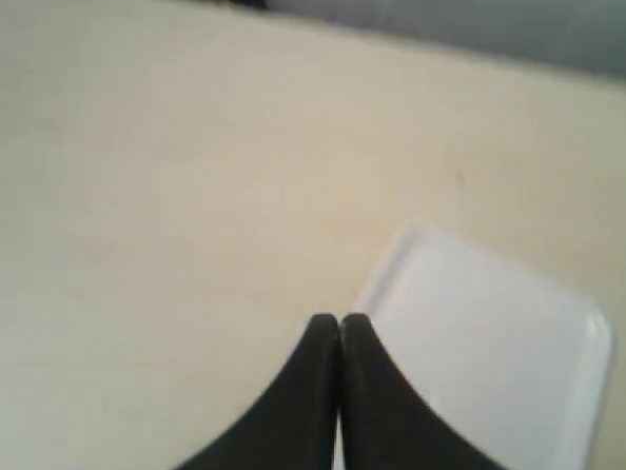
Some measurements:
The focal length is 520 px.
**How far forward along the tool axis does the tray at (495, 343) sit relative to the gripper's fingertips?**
roughly 24.9 cm

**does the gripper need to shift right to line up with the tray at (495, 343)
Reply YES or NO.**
YES

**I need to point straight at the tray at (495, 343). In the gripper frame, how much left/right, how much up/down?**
right: 12.5 cm / down: 17.0 cm

